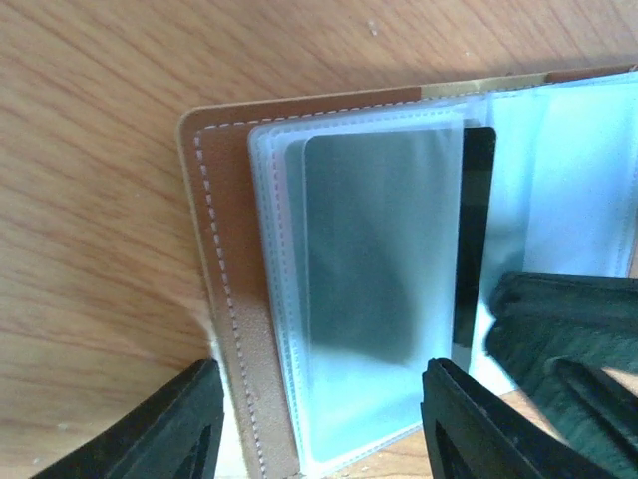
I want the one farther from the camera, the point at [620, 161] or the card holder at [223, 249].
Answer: The point at [620, 161], it's more distant.
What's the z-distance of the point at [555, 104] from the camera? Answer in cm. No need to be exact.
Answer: Roughly 11 cm.
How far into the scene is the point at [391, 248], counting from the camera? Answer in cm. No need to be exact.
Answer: Estimated at 10 cm.
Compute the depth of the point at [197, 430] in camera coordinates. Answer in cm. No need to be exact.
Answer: Approximately 8 cm.
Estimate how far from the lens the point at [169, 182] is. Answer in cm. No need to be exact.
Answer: Estimated at 8 cm.
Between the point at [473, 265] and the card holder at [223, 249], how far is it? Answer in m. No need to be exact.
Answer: The distance is about 0.07 m.
